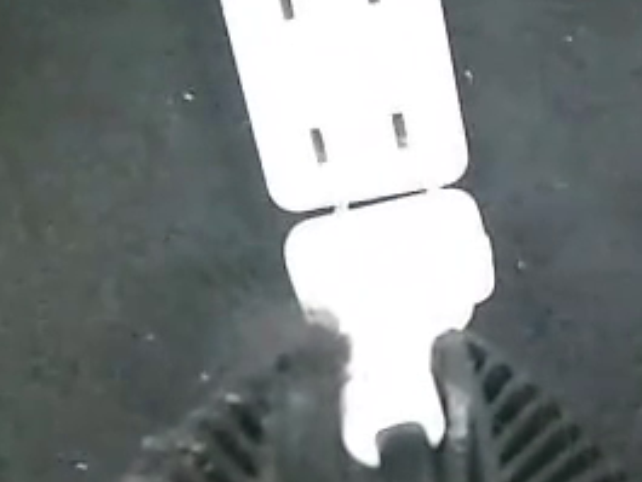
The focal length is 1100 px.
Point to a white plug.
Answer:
[396,284]

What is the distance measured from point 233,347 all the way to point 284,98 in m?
0.05

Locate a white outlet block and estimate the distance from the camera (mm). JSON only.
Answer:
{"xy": [335, 23], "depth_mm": 148}

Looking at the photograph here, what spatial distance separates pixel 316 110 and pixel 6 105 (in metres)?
0.05

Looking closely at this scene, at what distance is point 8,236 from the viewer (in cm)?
18.2

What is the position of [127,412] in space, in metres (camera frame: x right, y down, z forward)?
(-0.033, 0.030, 0.196)

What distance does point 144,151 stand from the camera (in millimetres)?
176

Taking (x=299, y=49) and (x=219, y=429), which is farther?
(x=299, y=49)

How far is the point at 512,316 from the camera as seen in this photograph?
187 millimetres

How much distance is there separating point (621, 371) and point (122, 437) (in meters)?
0.09

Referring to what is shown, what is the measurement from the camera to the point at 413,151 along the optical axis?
0.15 m

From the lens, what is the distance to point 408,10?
0.485ft

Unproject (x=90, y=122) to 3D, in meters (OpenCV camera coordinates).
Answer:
(-0.035, -0.018, 0.174)

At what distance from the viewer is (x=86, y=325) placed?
0.620 feet

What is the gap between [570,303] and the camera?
18.6cm

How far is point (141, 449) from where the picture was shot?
0.653 feet

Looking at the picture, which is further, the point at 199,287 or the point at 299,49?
the point at 199,287

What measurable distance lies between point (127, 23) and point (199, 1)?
0.01 meters
